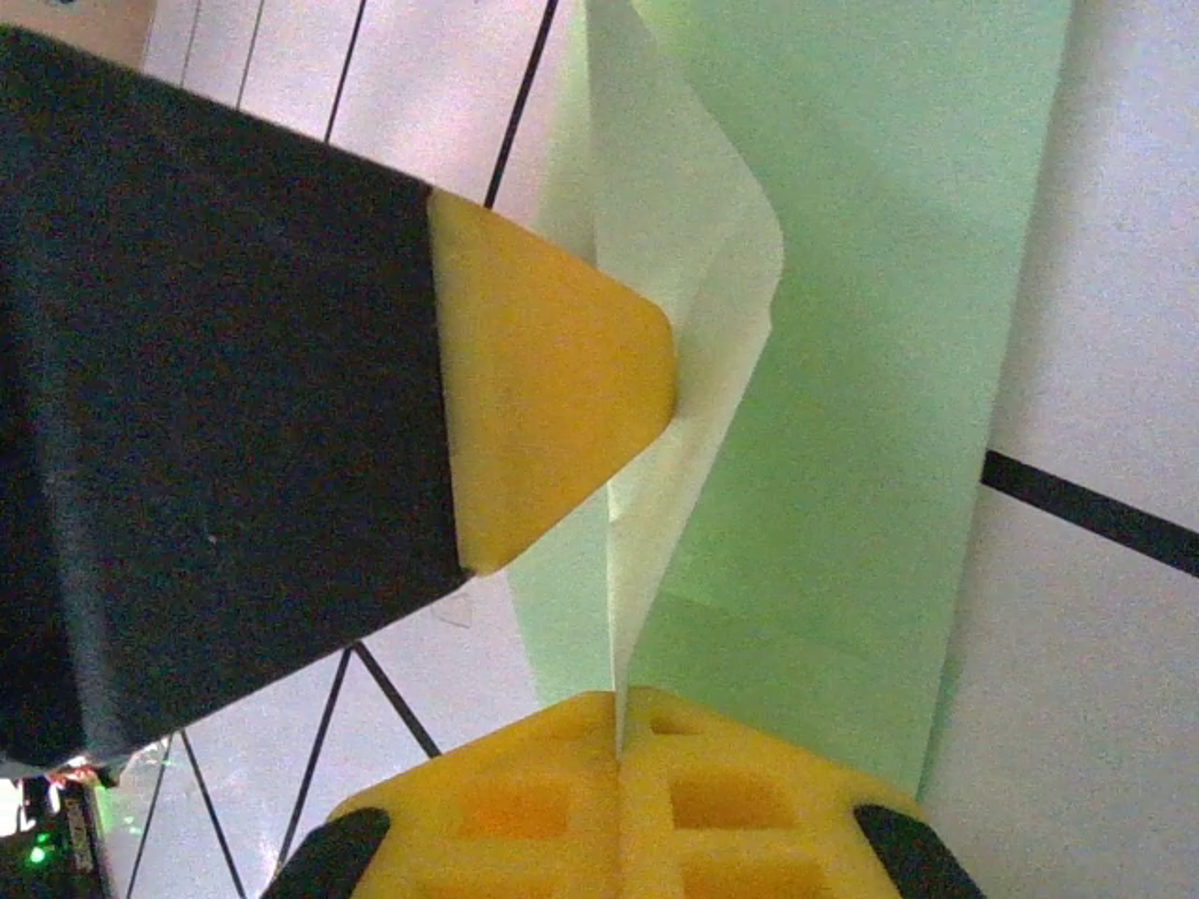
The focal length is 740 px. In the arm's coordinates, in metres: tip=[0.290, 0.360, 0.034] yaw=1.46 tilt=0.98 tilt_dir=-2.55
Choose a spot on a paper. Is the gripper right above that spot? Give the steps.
Paper: pixel (885, 122)
Where the gripper would land: (719, 714)
Offset right in the picture ≈ 0.035 m
Offset up in the picture ≈ 0.078 m
Picture right, in the arm's axes = (cos(yaw), sin(yaw)) = (cos(1.46), sin(1.46)) = (0.111, 0.994)
Picture up, in the arm's axes = (-sin(yaw), cos(yaw)) = (-0.994, 0.111)
Move = offset right * picture right + offset up * picture up = 0.035 * (0.111, 0.994) + 0.078 * (-0.994, 0.111) = (-0.074, 0.043) m
Goal = tip + move = (0.290, 0.360) + (-0.074, 0.043) = (0.216, 0.403) m
Length of the move = sqrt((-0.074)^2 + 0.043^2) = 0.086 m
Lined up (within 0.02 m)? 0.086 >= 0.02, so no
